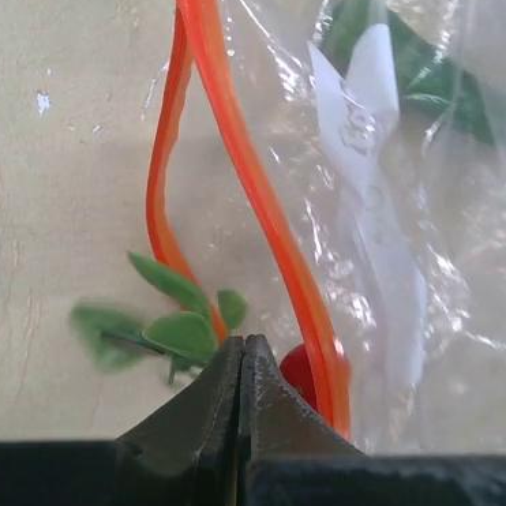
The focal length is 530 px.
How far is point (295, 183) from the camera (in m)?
0.247
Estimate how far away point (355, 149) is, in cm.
25.0
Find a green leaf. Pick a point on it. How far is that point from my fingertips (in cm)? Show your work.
Where the fingertips would meet: pixel (244, 346), depth ~ 14.8 cm
Green leaf: pixel (232, 303), depth ~ 24.6 cm
Forward = object depth - fingertip depth = 24.6 - 14.8 = 9.8 cm
Right of the fingertips ~ -1.1 cm
Down from the fingertips ~ -0.3 cm
Straight-line distance = sqrt(forward**2 + right**2 + down**2) = sqrt(9.8**2 + (-1.1)**2 + (-0.3)**2) = 9.9 cm
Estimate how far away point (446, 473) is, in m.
0.032
